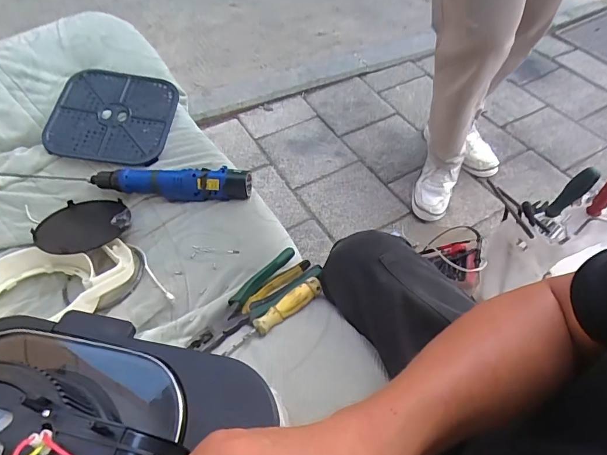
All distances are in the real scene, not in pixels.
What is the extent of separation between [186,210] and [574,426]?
22.91 inches

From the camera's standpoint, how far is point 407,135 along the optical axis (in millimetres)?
1377

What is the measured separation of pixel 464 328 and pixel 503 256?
0.583m

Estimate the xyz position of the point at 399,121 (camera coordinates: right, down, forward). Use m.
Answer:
(0.324, -0.358, 1.418)

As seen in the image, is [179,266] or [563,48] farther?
[563,48]

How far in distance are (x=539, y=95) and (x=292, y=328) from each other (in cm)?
144.1

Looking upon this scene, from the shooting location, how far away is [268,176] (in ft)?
4.008

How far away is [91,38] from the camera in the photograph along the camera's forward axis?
838 mm

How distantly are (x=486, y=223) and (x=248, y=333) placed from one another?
859 mm

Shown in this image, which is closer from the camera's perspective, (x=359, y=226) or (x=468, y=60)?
(x=468, y=60)

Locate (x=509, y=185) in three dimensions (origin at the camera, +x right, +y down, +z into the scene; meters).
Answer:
(0.614, -0.125, 1.246)

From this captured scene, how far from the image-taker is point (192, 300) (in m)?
0.606

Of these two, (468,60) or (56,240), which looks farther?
(468,60)

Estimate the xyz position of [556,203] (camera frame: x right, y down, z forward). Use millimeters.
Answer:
(464, -44, 768)

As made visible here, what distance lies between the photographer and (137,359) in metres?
0.379

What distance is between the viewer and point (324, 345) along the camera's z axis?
1.641 ft

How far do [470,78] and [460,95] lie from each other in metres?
0.041

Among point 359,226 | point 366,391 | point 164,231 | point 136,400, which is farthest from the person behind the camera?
point 359,226

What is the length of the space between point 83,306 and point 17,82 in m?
0.499

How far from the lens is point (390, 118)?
55.30 inches

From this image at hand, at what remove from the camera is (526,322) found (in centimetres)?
32.5

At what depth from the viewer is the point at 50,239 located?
618 millimetres

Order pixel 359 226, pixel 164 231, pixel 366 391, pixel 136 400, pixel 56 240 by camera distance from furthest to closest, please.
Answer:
pixel 359 226
pixel 164 231
pixel 56 240
pixel 366 391
pixel 136 400
